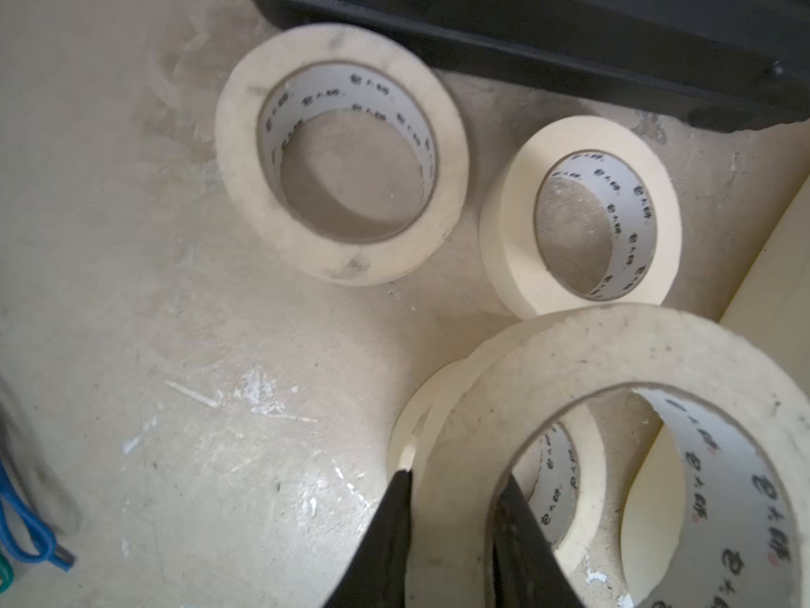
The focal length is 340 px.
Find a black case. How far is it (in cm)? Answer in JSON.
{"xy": [724, 64], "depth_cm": 18.7}
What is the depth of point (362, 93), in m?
0.18
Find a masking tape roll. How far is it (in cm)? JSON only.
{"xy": [771, 537], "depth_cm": 8.6}
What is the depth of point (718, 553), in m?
0.10
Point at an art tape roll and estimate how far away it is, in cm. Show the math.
Location: (323, 68)
Edges: (256, 229), (431, 71)
Size in pixels = sqrt((431 - 256)**2 + (229 - 71)**2) = 236 px
Real size ~ 10.9 cm
Depth = focal length * real size / size in pixels = 340 * 10.9 / 236 = 15.7 cm
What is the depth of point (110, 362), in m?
0.16
